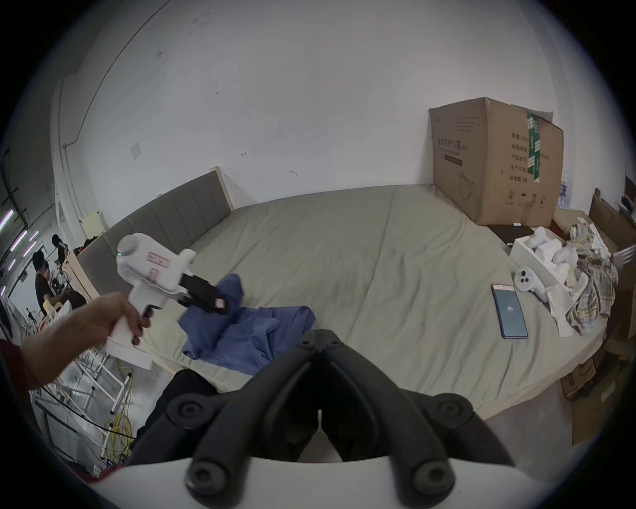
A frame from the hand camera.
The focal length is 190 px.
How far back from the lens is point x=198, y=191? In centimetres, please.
103.5 centimeters
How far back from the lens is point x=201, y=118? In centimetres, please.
99.9 centimeters
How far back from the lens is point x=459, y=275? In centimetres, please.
39.8 centimeters
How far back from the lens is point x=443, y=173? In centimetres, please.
84.0 centimeters
